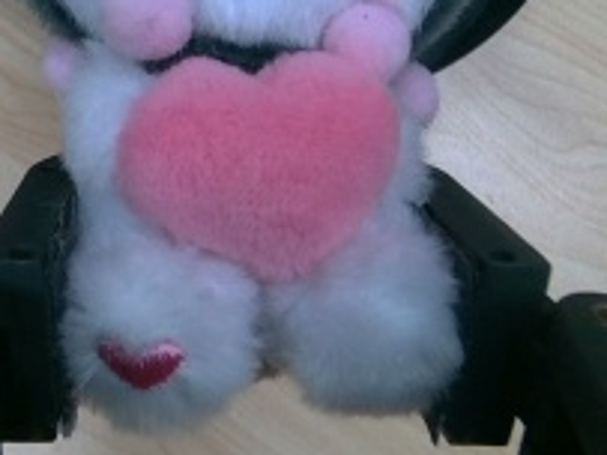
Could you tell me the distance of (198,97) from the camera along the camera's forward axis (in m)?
0.067

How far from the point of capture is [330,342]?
2.83 inches

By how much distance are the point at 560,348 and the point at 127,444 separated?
0.154 m

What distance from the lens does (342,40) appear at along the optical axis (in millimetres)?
72

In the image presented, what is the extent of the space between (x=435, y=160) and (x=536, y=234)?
4.1 centimetres

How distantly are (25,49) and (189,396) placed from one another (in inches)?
5.97

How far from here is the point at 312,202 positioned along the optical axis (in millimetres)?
69

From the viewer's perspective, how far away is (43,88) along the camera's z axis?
18.6 cm

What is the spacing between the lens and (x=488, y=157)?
0.222m

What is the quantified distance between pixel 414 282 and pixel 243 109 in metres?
0.027

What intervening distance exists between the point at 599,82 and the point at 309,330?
19.5 cm

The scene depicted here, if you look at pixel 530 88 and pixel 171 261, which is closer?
pixel 171 261

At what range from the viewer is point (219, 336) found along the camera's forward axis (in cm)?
7.1

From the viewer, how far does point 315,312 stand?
72mm

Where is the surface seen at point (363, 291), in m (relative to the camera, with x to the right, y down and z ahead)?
(0.006, 0.007, 0.073)

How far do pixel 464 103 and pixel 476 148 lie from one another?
1.5cm

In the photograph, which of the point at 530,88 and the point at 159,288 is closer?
the point at 159,288

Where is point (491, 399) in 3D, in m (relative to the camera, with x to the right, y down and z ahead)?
(0.021, 0.019, 0.081)

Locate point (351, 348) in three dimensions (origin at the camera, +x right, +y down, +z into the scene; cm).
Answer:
(0.5, 1.3, 7.2)

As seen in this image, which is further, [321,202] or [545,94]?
[545,94]

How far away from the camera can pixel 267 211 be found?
68mm
